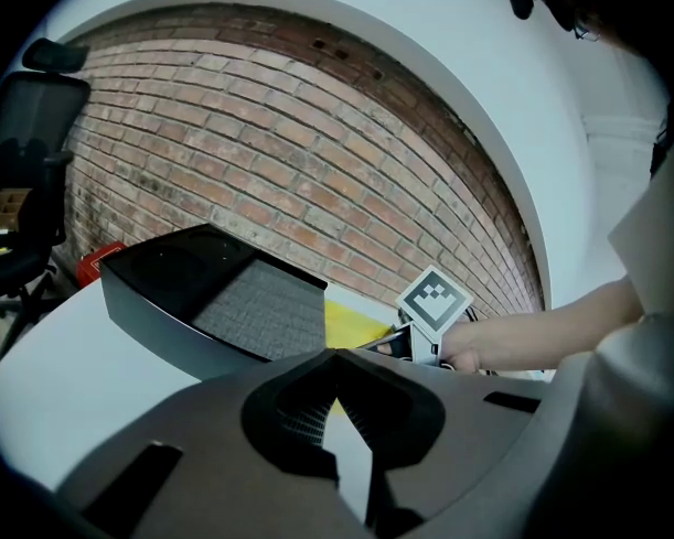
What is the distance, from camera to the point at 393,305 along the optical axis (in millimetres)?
624

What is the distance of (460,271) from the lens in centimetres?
62.2

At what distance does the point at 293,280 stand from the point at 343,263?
25.5cm

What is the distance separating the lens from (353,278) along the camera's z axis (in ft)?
1.786

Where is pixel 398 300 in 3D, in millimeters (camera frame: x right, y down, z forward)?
(70, 35, 181)

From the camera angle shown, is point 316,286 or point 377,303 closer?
point 316,286

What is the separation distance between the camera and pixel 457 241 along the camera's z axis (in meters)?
0.559

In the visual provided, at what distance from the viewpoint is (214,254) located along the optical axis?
0.195 metres

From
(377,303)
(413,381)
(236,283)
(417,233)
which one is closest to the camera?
(413,381)

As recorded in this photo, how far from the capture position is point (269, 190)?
0.399 meters

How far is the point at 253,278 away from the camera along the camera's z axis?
226 millimetres

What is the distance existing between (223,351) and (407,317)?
18.6 cm

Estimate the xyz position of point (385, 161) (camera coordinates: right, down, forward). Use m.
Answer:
(0.138, -0.305, 0.414)

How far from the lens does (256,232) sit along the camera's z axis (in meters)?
0.435

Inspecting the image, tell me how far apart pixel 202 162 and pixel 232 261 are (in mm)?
379

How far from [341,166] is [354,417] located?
48.8 centimetres

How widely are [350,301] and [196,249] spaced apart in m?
0.404

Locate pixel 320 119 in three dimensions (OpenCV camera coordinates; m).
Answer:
(-0.041, -0.391, 0.345)

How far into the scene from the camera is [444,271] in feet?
1.977

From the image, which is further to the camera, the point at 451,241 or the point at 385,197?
the point at 451,241

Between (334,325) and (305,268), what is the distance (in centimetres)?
22.9

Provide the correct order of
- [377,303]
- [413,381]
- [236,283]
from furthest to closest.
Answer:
[377,303] > [236,283] > [413,381]

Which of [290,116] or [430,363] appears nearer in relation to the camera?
[430,363]
